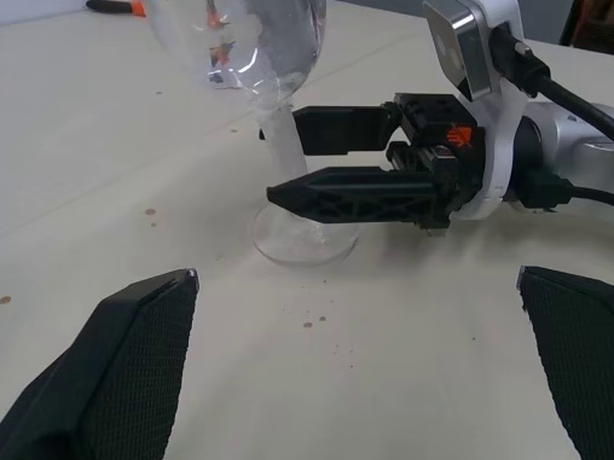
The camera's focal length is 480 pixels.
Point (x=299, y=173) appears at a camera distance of ten inches.
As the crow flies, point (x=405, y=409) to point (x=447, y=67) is six inches.
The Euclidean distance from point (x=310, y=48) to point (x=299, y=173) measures three inches.
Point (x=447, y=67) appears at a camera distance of eight inches.
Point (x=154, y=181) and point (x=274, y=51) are five inches apart.
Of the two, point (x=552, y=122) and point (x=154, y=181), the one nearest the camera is point (x=552, y=122).
